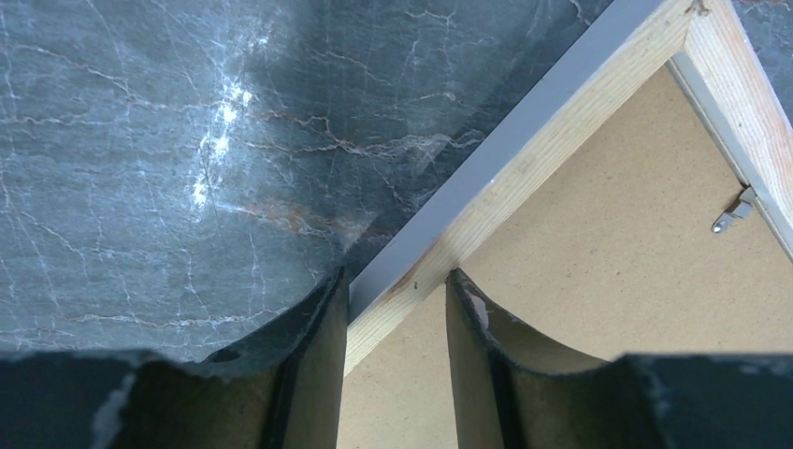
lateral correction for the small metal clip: right
